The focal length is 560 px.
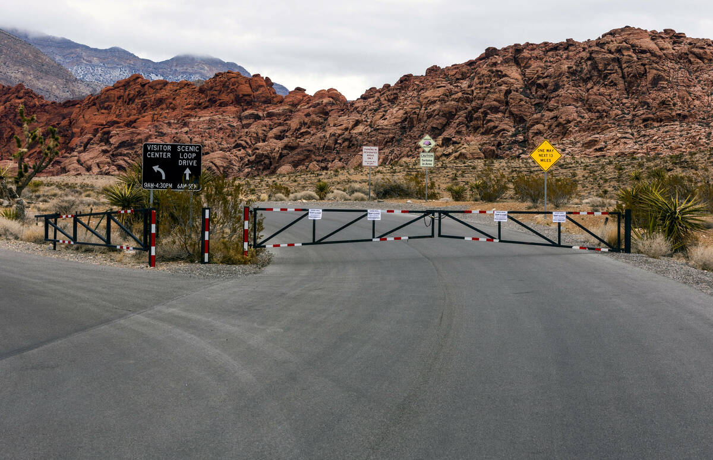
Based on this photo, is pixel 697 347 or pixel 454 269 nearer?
pixel 697 347

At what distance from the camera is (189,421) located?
4.18 metres

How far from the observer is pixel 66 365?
5.52 m

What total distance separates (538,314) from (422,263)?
5.44 m

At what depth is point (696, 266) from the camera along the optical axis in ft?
42.5

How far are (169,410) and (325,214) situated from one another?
26056mm

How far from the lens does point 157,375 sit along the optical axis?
5.21m

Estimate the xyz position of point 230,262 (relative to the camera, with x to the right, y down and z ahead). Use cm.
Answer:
(-295, 75, 1299)

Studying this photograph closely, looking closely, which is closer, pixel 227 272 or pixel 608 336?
pixel 608 336

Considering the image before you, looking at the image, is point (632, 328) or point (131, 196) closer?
point (632, 328)

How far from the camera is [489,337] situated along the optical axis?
21.6 feet

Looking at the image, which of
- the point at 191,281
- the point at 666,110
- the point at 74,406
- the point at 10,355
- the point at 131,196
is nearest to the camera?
the point at 74,406

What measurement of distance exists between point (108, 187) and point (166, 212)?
6789 mm

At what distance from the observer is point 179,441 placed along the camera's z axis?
385 centimetres

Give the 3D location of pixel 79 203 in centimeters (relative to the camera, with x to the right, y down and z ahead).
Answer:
(-1535, -145, 3083)

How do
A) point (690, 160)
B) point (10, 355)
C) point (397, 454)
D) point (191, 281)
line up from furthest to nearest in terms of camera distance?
point (690, 160), point (191, 281), point (10, 355), point (397, 454)

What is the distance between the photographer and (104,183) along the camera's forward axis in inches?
3073

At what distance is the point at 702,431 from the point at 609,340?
2473 mm

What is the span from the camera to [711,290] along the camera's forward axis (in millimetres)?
9711

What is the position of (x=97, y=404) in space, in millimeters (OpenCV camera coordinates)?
(-2084, 1404, 4473)

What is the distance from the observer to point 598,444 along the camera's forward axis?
152 inches

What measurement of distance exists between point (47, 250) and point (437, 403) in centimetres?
1434

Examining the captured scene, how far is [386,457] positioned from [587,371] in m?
2.66
